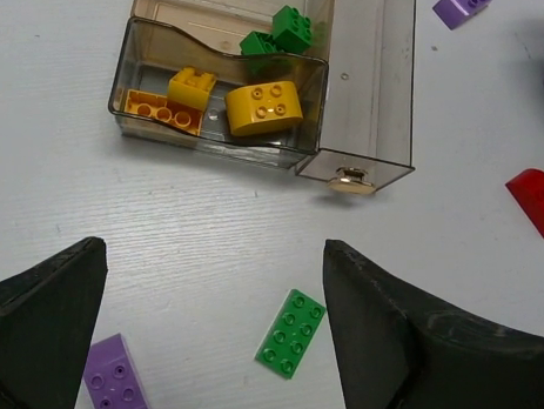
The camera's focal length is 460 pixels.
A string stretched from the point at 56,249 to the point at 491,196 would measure forty centimetres.
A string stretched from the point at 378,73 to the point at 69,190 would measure thirty-one centimetres.
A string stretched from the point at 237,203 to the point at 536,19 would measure forty-one centimetres.
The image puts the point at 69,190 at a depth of thirty-six centimetres.
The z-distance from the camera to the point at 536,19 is fifty-four centimetres.
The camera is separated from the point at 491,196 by forty-six centimetres.
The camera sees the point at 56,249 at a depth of thirty-five centimetres.
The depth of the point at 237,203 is forty centimetres.
